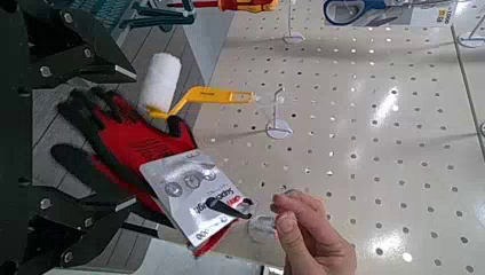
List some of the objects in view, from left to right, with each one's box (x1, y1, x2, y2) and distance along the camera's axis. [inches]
- yellow handled paint roller: [138, 53, 254, 119]; 12.9 in
- metal pegboard hook: [265, 87, 293, 140]; 14.6 in
- metal pegboard hook: [283, 0, 305, 45]; 18.2 in
- metal pegboard hook: [458, 15, 485, 48]; 15.7 in

